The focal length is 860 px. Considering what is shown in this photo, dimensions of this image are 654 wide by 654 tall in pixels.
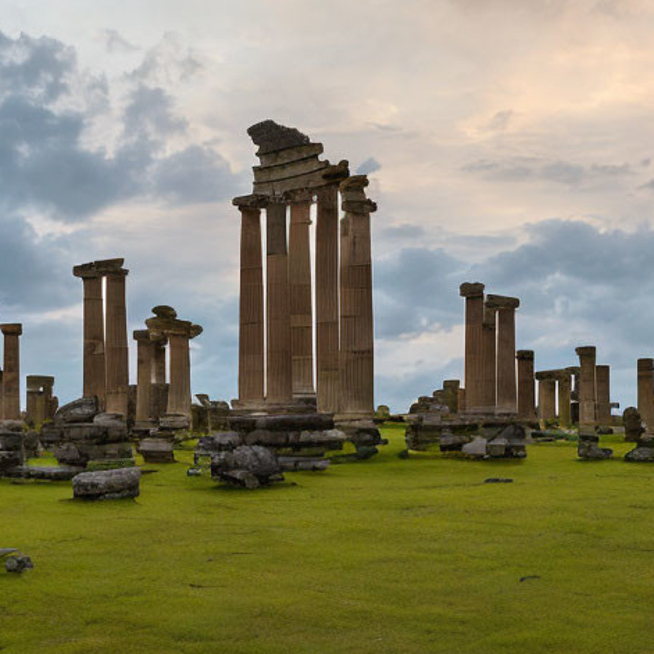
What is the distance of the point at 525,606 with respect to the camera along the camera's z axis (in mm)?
7321

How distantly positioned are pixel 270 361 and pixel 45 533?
14441 mm

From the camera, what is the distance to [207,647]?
6.51 metres

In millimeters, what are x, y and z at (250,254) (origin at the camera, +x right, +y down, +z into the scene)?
(-2330, -2166, 27798)

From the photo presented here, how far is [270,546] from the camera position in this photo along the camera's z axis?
10638mm

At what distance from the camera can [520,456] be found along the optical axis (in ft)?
77.7

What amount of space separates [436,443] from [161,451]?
354 inches

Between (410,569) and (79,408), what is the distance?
14.9 metres

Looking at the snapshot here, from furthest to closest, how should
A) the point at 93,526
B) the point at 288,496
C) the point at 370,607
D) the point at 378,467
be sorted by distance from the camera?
the point at 378,467 > the point at 288,496 > the point at 93,526 > the point at 370,607

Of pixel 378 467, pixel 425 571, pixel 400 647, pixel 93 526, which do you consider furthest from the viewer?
pixel 378 467

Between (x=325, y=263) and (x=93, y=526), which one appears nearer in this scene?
(x=93, y=526)

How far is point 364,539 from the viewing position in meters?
11.0

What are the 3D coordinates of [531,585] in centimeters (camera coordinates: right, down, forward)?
(201, 256, 808)

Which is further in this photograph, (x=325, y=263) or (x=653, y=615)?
(x=325, y=263)

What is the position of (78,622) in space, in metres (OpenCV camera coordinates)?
(-2.13, 2.57, 7.40)

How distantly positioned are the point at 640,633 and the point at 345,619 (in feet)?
8.00

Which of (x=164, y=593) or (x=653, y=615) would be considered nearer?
(x=653, y=615)

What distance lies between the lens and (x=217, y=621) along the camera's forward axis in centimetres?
719

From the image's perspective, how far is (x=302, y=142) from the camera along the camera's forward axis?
27246mm

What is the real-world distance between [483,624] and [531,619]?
41cm

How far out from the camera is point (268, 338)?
26220 millimetres

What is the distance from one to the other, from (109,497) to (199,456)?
26.2ft

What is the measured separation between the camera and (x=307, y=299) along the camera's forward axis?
26.8 metres
